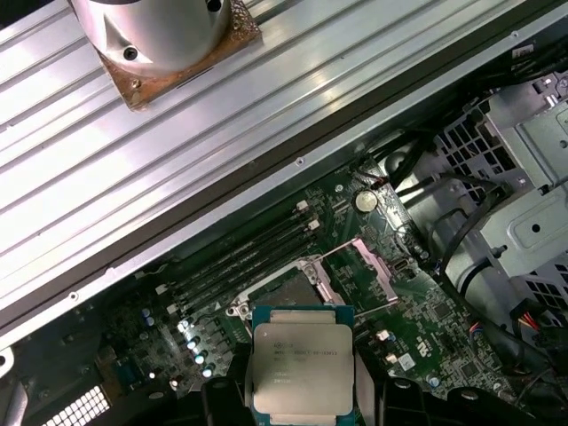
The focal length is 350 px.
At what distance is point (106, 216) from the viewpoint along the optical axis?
35.6cm

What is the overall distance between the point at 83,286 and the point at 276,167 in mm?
118

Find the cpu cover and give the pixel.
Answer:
(373, 267)

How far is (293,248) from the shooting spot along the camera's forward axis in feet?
1.076

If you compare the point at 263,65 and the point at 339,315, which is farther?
the point at 263,65

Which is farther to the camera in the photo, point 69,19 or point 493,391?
point 69,19

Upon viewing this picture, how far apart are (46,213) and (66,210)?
0.066 ft

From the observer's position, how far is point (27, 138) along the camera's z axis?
0.358 m

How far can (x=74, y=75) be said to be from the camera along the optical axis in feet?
1.202

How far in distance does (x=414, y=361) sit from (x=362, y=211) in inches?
5.73

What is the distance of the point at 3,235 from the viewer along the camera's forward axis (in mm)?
353

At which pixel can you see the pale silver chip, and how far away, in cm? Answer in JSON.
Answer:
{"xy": [301, 367], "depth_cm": 14.5}

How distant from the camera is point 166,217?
0.597 feet

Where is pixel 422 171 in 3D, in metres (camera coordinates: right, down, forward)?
(0.140, -0.046, 0.353)

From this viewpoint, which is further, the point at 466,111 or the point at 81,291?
the point at 466,111

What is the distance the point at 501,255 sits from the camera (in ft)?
0.809

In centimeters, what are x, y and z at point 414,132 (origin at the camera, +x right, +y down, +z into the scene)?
(13.1, -8.5, 35.2)

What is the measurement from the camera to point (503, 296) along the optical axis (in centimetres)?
33.6

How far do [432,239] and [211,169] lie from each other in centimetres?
23.0
